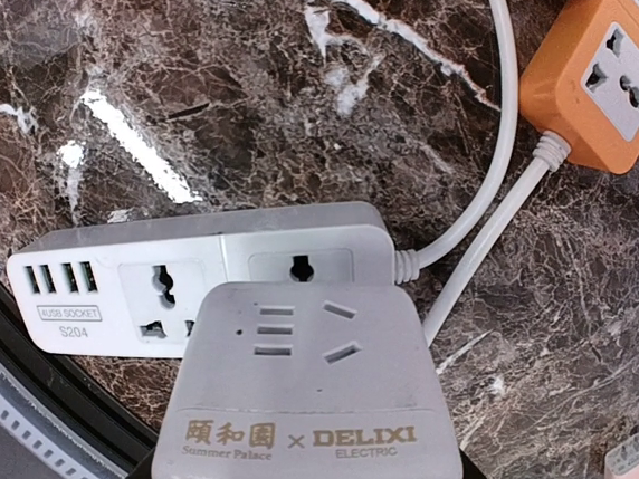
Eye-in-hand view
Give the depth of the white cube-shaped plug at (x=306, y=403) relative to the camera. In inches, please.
2.5 inches.
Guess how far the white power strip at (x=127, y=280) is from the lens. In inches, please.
5.0 inches.
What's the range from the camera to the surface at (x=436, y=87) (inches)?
5.3 inches.
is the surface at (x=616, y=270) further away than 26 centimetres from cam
No.
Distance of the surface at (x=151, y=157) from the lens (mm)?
142 millimetres.
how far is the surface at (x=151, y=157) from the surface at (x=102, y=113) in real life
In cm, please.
3.0 centimetres.
